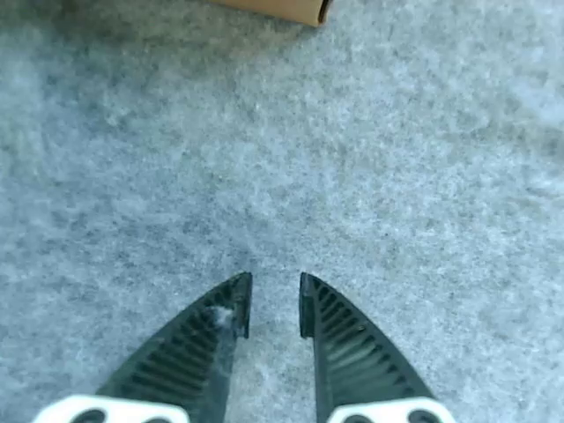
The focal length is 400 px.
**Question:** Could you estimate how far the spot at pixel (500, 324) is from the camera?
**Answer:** around 5.4 in

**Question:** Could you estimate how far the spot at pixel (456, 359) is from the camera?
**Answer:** around 5.3 in

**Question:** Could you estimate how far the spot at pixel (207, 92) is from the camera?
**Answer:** around 5.3 in

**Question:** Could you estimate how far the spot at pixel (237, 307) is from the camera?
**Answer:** around 4.0 in

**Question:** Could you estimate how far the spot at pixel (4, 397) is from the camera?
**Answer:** around 4.6 in

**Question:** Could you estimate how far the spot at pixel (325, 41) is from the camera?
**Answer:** around 5.6 in

